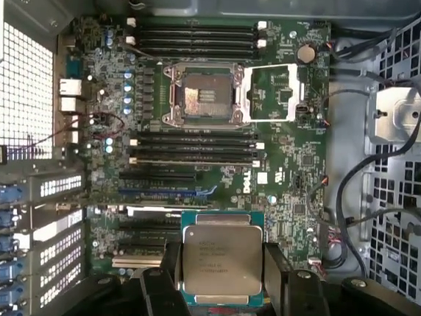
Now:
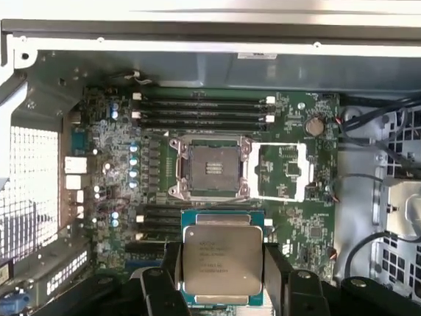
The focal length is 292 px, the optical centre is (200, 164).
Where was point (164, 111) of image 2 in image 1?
[158, 40]
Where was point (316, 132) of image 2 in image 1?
[308, 59]
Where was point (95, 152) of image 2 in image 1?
[90, 78]
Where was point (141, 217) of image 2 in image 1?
[135, 141]
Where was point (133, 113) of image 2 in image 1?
[127, 38]
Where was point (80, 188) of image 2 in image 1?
[75, 111]
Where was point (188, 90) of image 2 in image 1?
[182, 19]
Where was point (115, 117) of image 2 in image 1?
[109, 45]
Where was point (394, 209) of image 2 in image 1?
[382, 114]
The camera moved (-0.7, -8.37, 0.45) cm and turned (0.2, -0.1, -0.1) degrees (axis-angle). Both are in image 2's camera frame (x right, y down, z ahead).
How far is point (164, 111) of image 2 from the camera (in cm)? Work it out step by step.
Same point in image 1: (158, 40)
Lens distortion: small
Without the rotation = (158, 40) rotated by (-0.2, 0.1, 0.1) degrees = (159, 41)
Shift in y = 41 - 111 = -70 px
Pixels from centre = 41 - 164 = -123 px
Depth = (focal length * move down - pixels from centre * move ahead) / shift = (292 * (-8.37) - (-123) * 0.45) / (-70) = (-2444.04 - (-55.35)) / (-70) = -2388.69 / (-70) = 34.1 cm
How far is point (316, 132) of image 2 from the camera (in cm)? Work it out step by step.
Same point in image 1: (308, 59)
Lens distortion: small
Without the rotation = (308, 59) rotated by (-0.2, 0.1, 0.1) degrees = (309, 60)
Shift in y = 60 - 132 = -72 px
Pixels from centre = 60 - 164 = -104 px
Depth = (focal length * move down - pixels from centre * move ahead) / shift = (292 * (-8.37) - (-104) * 0.45) / (-72) = (-2444.04 - (-46.8)) / (-72) = -2397.24 / (-72) = 33.3 cm
